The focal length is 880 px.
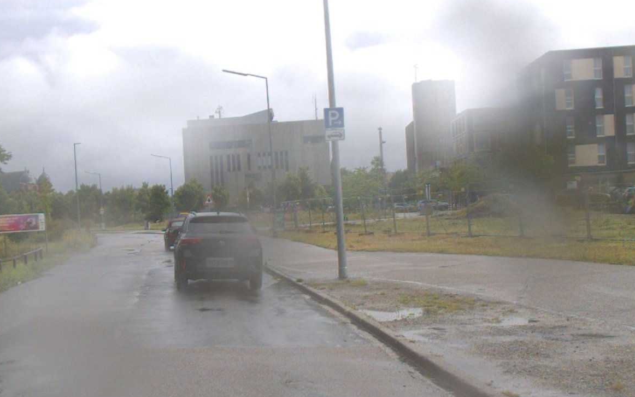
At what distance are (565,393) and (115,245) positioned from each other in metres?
11.3

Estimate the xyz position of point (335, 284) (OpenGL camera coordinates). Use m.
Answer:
(0.32, -1.53, -16.58)

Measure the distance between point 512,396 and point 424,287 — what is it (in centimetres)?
803

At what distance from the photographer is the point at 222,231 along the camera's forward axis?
56.2 feet

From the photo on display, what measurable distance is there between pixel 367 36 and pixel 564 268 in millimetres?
5953

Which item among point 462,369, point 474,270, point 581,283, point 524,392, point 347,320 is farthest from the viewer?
point 474,270

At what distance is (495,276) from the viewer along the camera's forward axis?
15718mm

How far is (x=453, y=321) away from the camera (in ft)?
37.0

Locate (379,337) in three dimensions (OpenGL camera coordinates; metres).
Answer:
(0.75, -1.59, -10.69)

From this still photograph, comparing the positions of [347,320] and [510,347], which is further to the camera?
[347,320]

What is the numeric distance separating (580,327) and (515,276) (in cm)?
537

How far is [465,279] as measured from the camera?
51.1 feet

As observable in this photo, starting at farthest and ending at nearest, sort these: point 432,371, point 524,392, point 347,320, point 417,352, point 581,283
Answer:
point 581,283 → point 347,320 → point 417,352 → point 432,371 → point 524,392

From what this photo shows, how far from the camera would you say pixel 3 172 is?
43.1 m

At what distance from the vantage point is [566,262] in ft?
55.8

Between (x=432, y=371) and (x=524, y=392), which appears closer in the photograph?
(x=524, y=392)

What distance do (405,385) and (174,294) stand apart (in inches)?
377

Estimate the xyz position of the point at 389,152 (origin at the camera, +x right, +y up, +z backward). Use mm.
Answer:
(1486, 898, -18573)

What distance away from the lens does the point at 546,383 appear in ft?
24.1

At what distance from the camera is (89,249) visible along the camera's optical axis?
165 feet

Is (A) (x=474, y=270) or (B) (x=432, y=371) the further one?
(A) (x=474, y=270)

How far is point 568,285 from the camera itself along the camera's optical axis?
13.7 m

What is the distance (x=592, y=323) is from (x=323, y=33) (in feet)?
32.4
